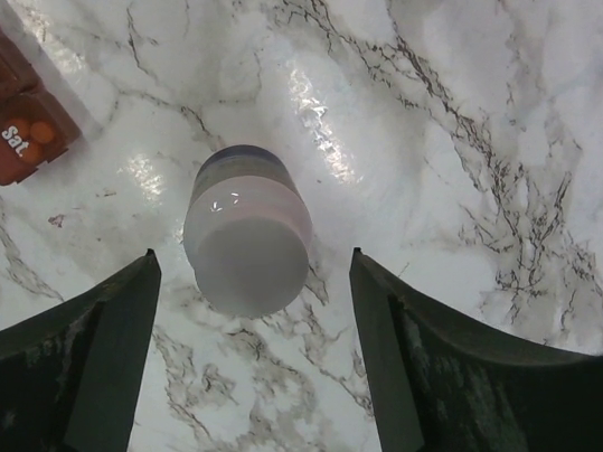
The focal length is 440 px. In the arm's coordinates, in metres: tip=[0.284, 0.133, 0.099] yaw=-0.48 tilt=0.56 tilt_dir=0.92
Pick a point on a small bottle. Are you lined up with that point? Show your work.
Small bottle: at (247, 226)
Going straight down, the gripper lands at: (253, 264)
Error right in the picture ~ -0.001 m
Error up in the picture ~ 0.015 m
Picture right, in the arm's axes = (cos(yaw), sin(yaw)) = (cos(-0.48), sin(-0.48)) = (0.887, -0.462)
Picture up, in the arm's axes = (-sin(yaw), cos(yaw)) = (0.462, 0.887)
Move = error right * picture right + error up * picture up = -0.001 * (0.887, -0.462) + 0.015 * (0.462, 0.887) = (0.006, 0.014) m
New position = tip + move = (0.284, 0.133) + (0.006, 0.014) = (0.290, 0.147) m
Length of the move = sqrt(0.006**2 + 0.014**2) = 0.015 m
Lined up (within 0.02 m)? 0.015 < 0.02, so yes
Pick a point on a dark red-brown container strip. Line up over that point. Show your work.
Dark red-brown container strip: at (30, 130)
Going straight down, the gripper lands at: (253, 264)
Error right in the picture ~ -0.091 m
Error up in the picture ~ 0.040 m
Picture right, in the arm's axes = (cos(yaw), sin(yaw)) = (cos(-0.48), sin(-0.48)) = (0.887, -0.462)
Picture up, in the arm's axes = (-sin(yaw), cos(yaw)) = (0.462, 0.887)
Move = error right * picture right + error up * picture up = -0.091 * (0.887, -0.462) + 0.040 * (0.462, 0.887) = (-0.062, 0.078) m
New position = tip + move = (0.284, 0.133) + (-0.062, 0.078) = (0.222, 0.211) m
Length of the move = sqrt((-0.062)**2 + 0.078**2) = 0.100 m
Lined up already (within 0.02 m)? 0.100 >= 0.02, so no
